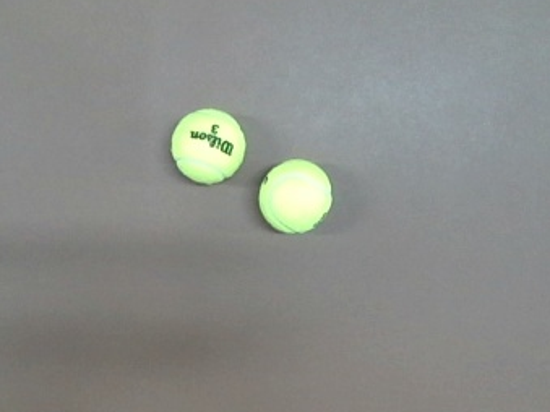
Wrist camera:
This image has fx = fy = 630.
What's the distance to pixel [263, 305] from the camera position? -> It's about 63.5 cm away.
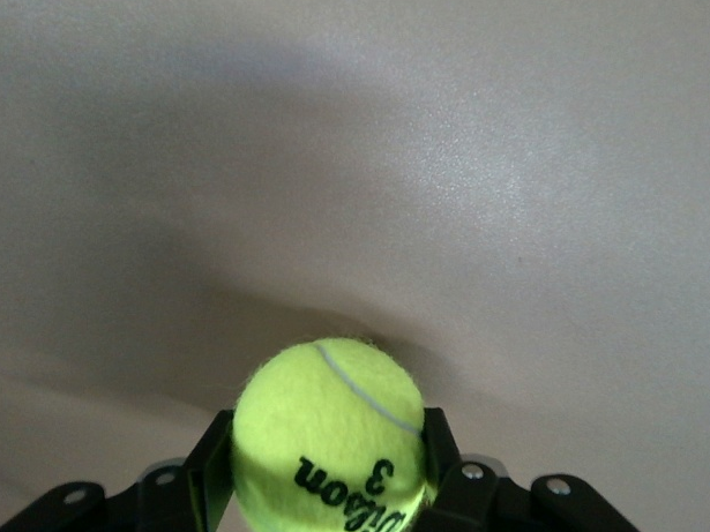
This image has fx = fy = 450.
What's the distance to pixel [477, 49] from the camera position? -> It's about 14.3 cm away.
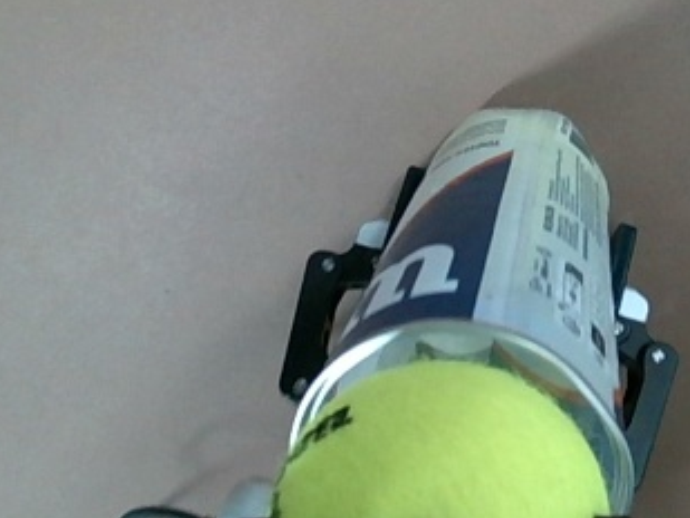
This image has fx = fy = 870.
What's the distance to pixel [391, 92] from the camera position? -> It's about 36.5 cm away.
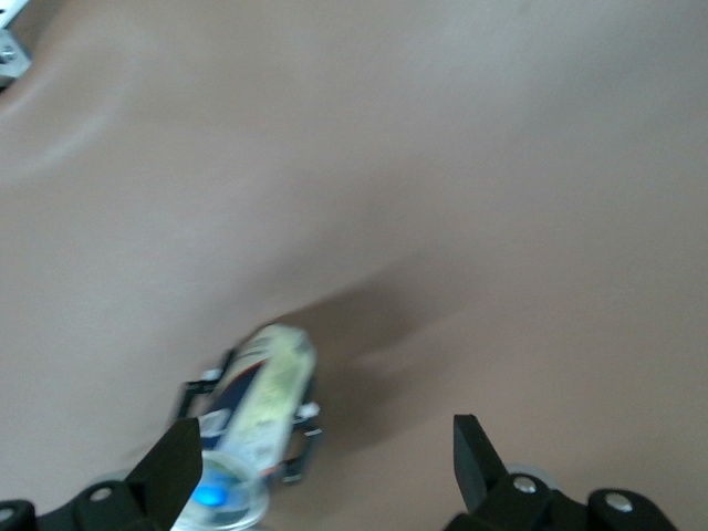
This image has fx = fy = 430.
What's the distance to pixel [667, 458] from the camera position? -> It's about 49.7 cm away.
